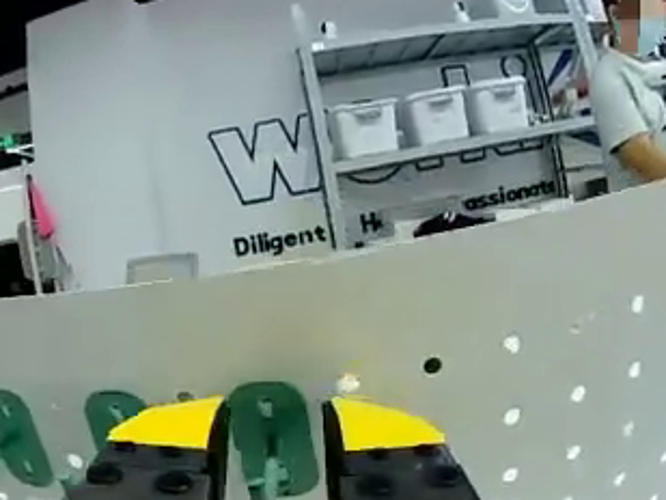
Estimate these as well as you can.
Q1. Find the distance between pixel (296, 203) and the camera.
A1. approximately 264.9 centimeters

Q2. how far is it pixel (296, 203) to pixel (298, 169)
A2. approximately 20.2 centimeters

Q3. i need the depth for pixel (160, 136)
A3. approximately 252.4 centimeters

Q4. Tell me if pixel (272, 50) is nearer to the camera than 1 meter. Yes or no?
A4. no

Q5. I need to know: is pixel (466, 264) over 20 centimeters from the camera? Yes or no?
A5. no

